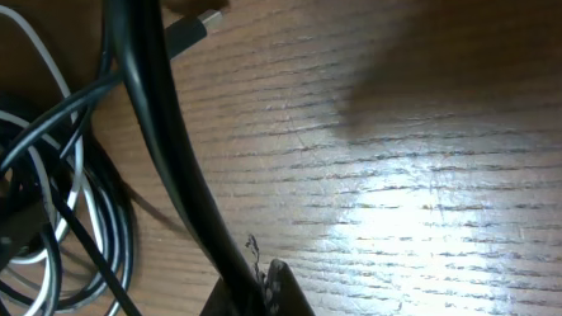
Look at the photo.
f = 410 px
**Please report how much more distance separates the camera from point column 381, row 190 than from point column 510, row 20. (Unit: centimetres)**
2.9

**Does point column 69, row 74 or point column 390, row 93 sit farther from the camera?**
point column 69, row 74

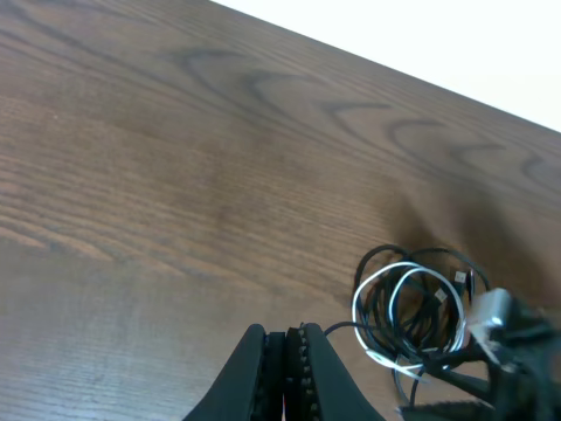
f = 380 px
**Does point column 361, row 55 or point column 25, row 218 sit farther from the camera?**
point column 361, row 55

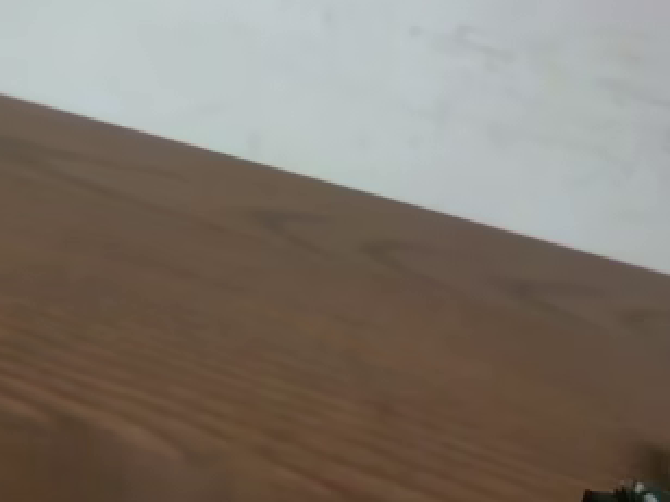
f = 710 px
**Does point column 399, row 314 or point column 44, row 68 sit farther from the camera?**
point column 44, row 68

